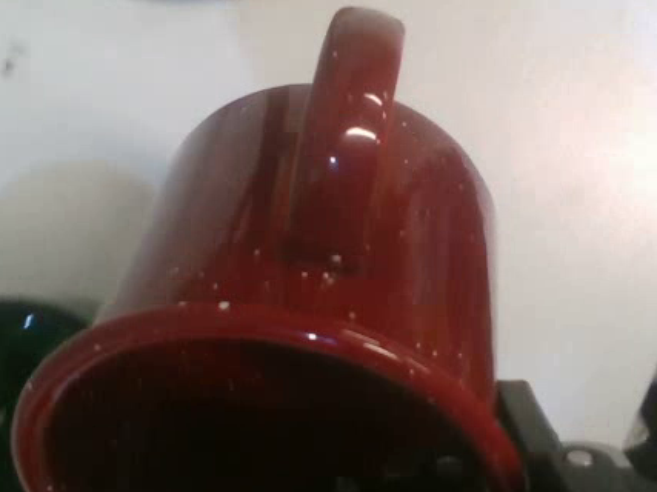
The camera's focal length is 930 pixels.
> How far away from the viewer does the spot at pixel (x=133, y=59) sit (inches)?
14.0 inches
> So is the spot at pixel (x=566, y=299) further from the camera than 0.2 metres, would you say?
yes
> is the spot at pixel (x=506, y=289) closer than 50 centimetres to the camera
yes
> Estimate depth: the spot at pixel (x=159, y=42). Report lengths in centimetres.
35.6 centimetres
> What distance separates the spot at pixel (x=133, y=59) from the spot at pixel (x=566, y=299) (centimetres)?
19.8 centimetres
